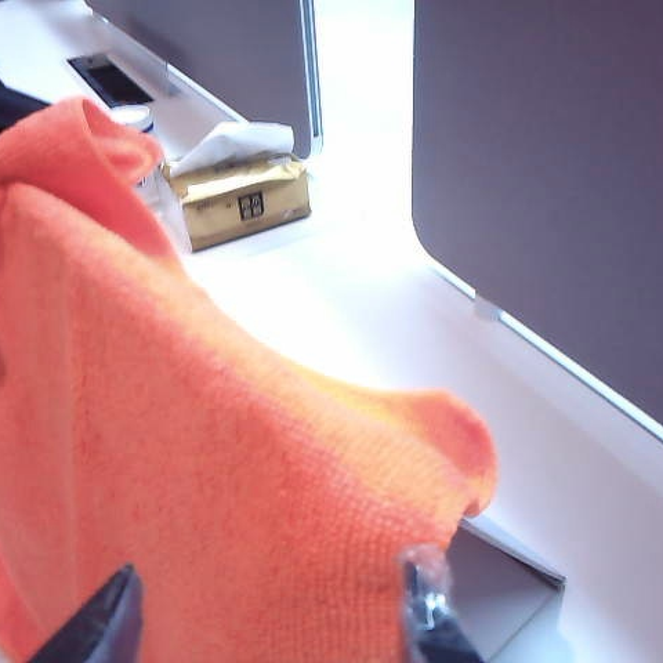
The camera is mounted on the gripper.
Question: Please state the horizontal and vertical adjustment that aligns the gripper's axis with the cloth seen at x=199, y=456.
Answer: left by 2.8 centimetres; down by 3.6 centimetres

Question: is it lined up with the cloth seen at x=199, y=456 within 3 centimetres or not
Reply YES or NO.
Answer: NO

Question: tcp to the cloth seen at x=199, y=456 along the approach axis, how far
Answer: roughly 6.3 centimetres

